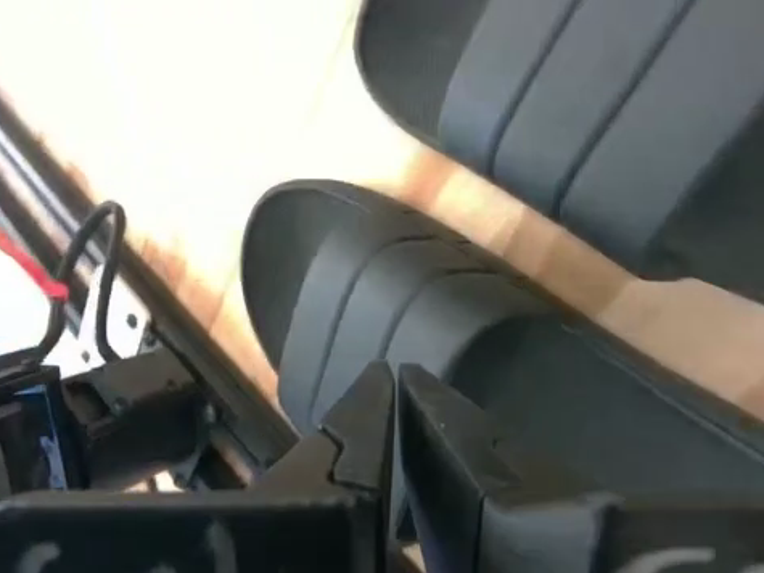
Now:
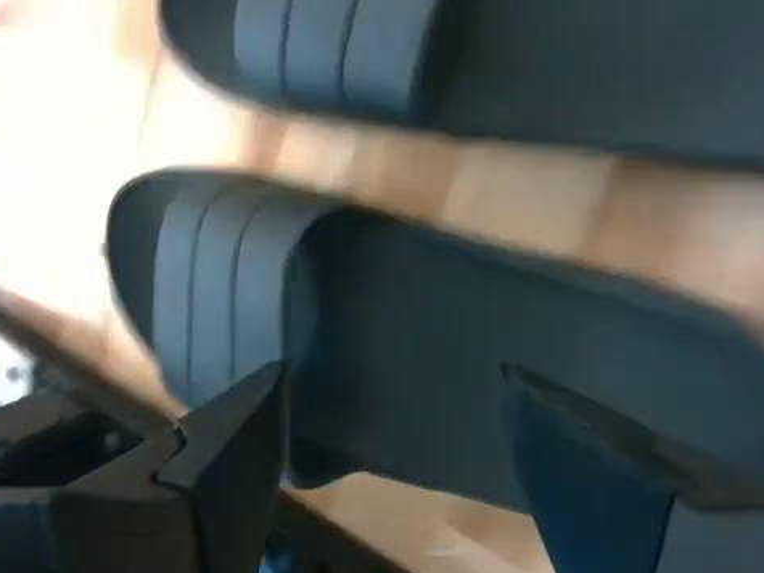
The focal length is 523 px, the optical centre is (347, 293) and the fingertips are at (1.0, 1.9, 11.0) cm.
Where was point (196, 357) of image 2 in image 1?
[323, 390]
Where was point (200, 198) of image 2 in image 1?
[363, 239]
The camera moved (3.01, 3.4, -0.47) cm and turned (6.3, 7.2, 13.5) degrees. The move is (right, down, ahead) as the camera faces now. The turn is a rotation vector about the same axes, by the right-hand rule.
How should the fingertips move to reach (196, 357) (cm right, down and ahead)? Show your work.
Same point in image 1: (323, 390)
Lens distortion: small
Corrected for the turn = (323, 390) rotated by (-6.3, -7.2, -13.5) degrees = (287, 463)
Shift in y = 463 - 357 = 106 px
Pixels from centre = 463 - 293 = 170 px
Depth = (focal length * move down - pixels from centre * move ahead) / shift = (523 * 3.4 - 170 * (-0.47)) / 106 = (1778.2 - (-79.9)) / 106 = 1858.1 / 106 = 17.5 cm
Right of the camera = (x - centre x) * depth / focal length = (196 - 347) * 17.5 / 523 = -5.1 cm
Down from the camera = (y - centre y) * depth / focal length = (357 - 293) * 17.5 / 523 = 2.1 cm
Offset = (right, down, depth) - fingertips = (-5.1, 2.1, 17.5) - (1.0, 1.9, 11.0) = (-6.1, 0.2, 6.5) cm
Between the fingers? no
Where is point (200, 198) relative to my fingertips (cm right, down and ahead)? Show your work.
Same point in image 1: (363, 239)
Lens distortion: small
Corrected for the turn = (363, 239) rotated by (-6.3, -7.2, -13.5) degrees = (291, 302)
Shift in y = 302 - 198 = 104 px
Pixels from centre = 302 - 293 = 9 px
Depth = (focal length * move down - pixels from centre * move ahead) / shift = (523 * 3.4 - 9 * (-0.47)) / 104 = (1778.2 - (-4.23)) / 104 = 1782.43 / 104 = 17.1 cm
Right of the camera = (x - centre x) * depth / focal length = (200 - 347) * 17.1 / 523 = -4.8 cm
Down from the camera = (y - centre y) * depth / focal length = (198 - 293) * 17.1 / 523 = -3.1 cm
Offset = (right, down, depth) - fingertips = (-4.8, -3.1, 17.1) - (1.0, 1.9, 11.0) = (-5.8, -5.0, 6.1) cm
Between the fingers? no
